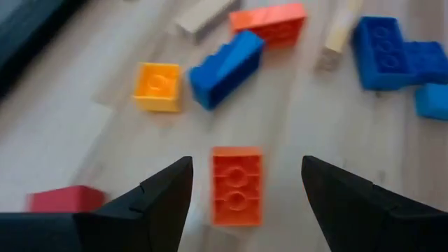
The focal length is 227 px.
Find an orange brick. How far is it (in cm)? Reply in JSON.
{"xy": [237, 185], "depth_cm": 13.9}
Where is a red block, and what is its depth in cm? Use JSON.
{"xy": [67, 198], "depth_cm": 13.0}
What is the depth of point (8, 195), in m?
0.158
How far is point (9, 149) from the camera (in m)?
0.171
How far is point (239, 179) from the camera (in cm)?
14.0
